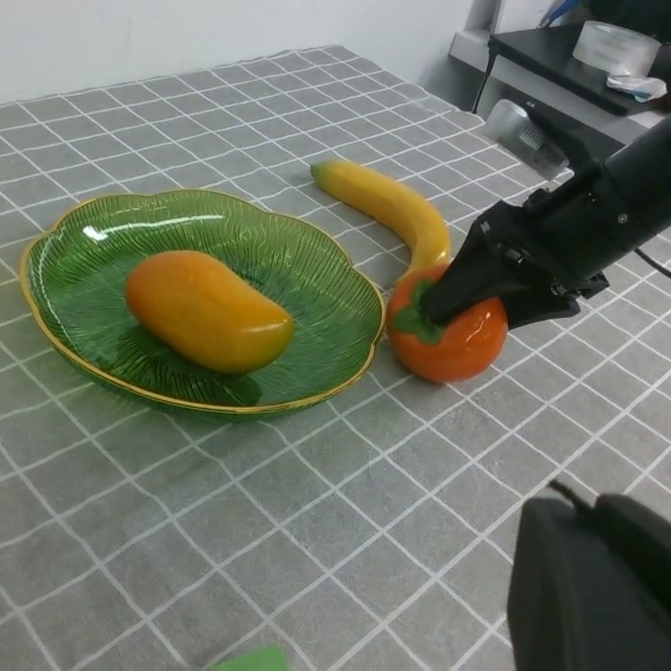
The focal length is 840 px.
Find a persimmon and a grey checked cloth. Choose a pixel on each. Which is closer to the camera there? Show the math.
Persimmon: at (449, 352), depth ≈ 57.2 cm
Grey checked cloth: at (163, 543), depth ≈ 47.3 cm
Comparison: 47.3 < 57.2
Answer: grey checked cloth
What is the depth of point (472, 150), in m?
1.020
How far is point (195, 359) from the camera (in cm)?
58.0
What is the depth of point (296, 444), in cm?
55.7
